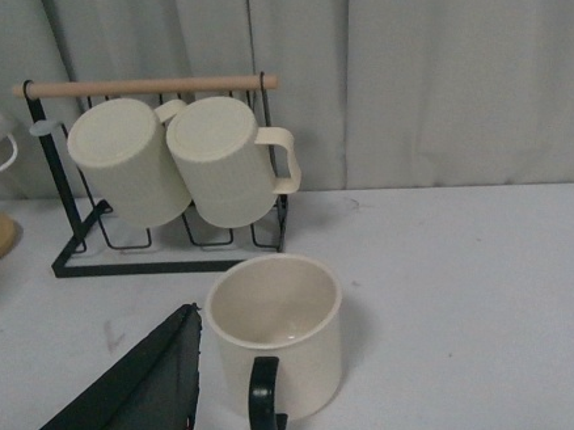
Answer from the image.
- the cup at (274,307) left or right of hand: Left
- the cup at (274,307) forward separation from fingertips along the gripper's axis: 0.244 metres
